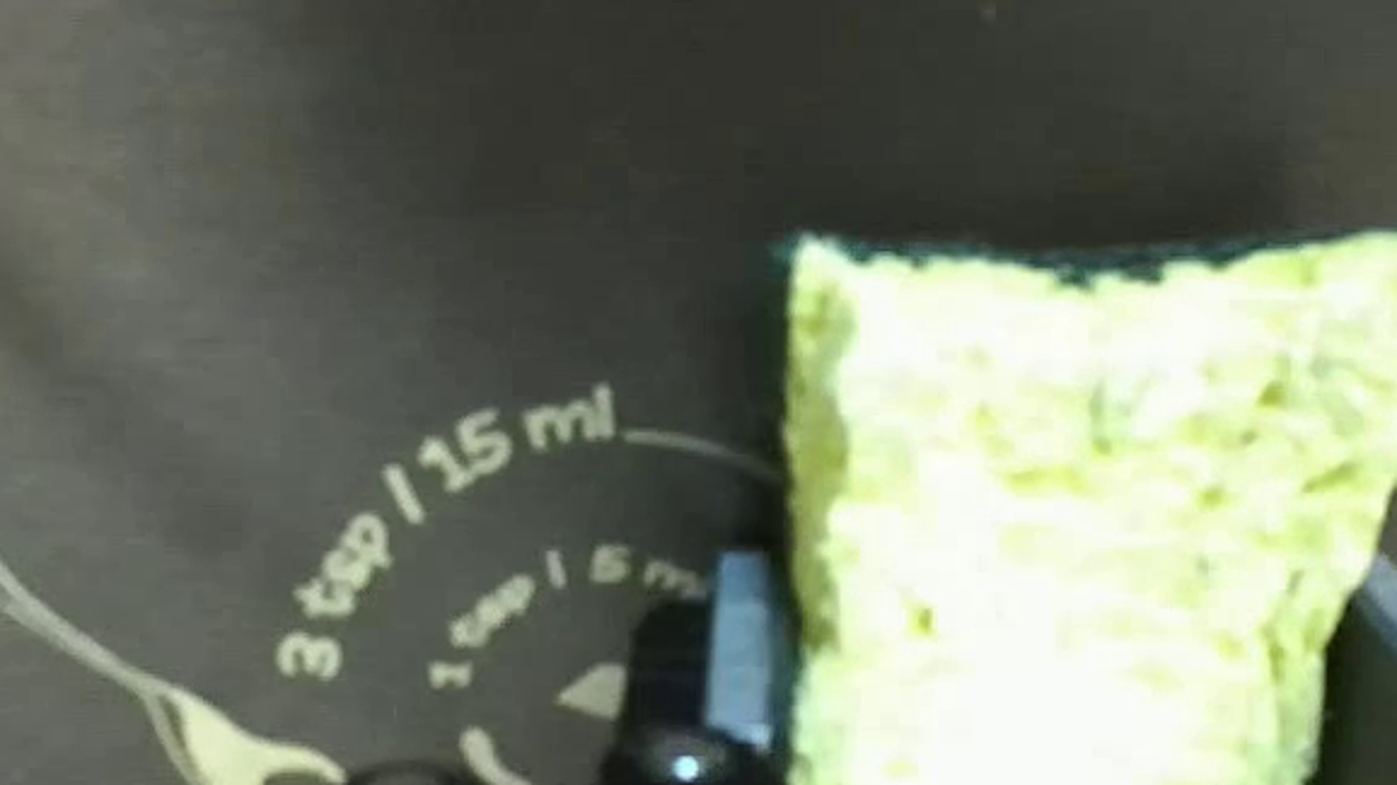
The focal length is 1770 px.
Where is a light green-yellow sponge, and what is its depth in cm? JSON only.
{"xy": [1098, 445], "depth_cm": 14.1}
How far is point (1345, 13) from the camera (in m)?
0.148
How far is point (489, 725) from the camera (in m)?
0.173
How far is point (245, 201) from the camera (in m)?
0.148
